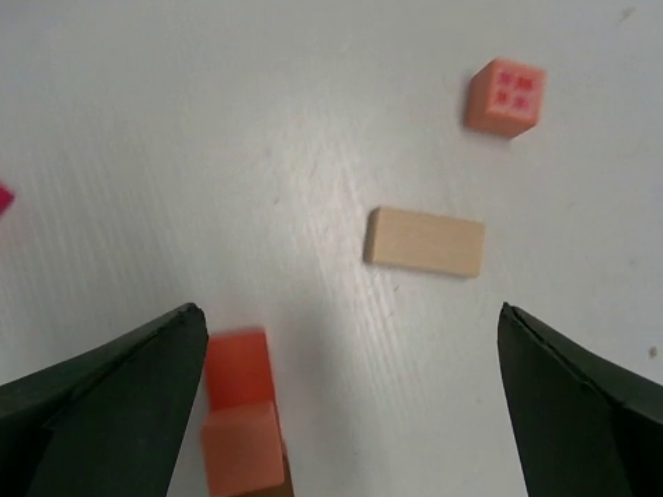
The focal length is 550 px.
Query: For the brown-orange cube at (505, 97), the stationary target, which direction must the orange cube at (239, 436) be moved horizontally in the image?
Result: right
Query: On screen, must the orange cube at (239, 436) move down or up to reach the brown-orange cube at (505, 97)?
Result: up
Query: If the gripper fingers can only open to 0.6 inches, is the orange cube at (239, 436) narrow enough to fit between them?
Result: No.
Query: Does the brown-orange cube at (505, 97) span more than 3 inches in width?
Result: No.
